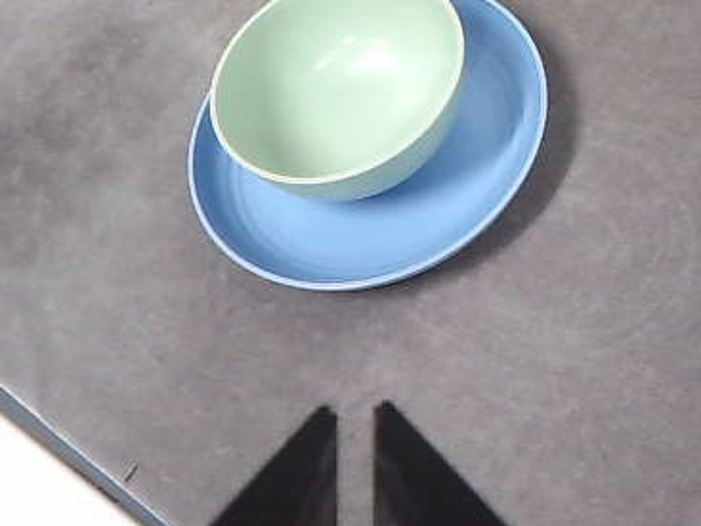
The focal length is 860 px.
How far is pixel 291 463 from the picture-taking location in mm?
103

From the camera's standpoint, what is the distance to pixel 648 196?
40.8 centimetres

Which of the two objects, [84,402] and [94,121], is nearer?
[84,402]

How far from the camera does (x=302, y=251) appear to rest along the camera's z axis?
0.45m

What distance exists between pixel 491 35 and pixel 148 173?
8.59 inches

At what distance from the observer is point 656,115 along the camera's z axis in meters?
0.43

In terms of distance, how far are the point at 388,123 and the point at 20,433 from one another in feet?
0.84

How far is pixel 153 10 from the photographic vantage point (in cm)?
58.3

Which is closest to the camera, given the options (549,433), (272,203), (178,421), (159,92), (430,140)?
(549,433)

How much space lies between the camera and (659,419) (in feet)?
1.20

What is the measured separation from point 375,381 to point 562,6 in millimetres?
235

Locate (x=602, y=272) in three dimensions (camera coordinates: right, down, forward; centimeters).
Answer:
(11.7, 0.4, 39.9)

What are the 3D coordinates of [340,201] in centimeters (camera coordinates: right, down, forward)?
(-0.5, -3.3, 45.7)

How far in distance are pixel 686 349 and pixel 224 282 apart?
0.767ft

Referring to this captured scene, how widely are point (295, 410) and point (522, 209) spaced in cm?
14.9

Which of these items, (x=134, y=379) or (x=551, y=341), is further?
(x=134, y=379)

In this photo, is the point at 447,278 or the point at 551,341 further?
the point at 447,278

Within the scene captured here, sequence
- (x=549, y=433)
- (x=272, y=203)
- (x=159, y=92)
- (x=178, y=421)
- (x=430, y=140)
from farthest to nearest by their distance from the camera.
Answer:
(x=159, y=92), (x=272, y=203), (x=178, y=421), (x=430, y=140), (x=549, y=433)

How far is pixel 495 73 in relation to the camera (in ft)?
1.48

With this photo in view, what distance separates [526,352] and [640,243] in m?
0.07

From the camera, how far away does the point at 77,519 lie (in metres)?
0.43

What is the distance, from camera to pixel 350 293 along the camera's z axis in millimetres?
438

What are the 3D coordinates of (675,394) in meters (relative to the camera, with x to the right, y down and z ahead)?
(0.137, 0.055, 0.367)
